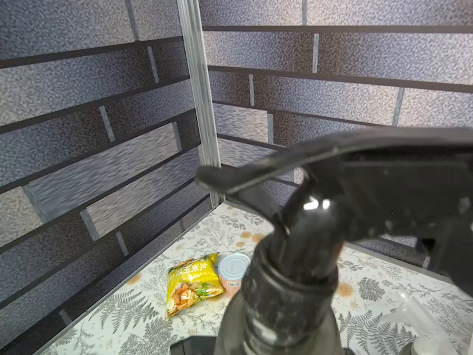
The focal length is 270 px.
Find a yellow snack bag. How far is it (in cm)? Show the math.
Location: (194, 283)
Edge pixels: (183, 262), (200, 300)
Span in the image = √((200 - 183)² + (300 - 262)²) = 42 px
Real span ≈ 9.5 cm
Depth = focal length · real span / span in the image = 270 · 9.5 / 42 = 61.1 cm
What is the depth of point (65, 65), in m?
0.491
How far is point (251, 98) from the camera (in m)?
0.722
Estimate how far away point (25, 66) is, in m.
0.443
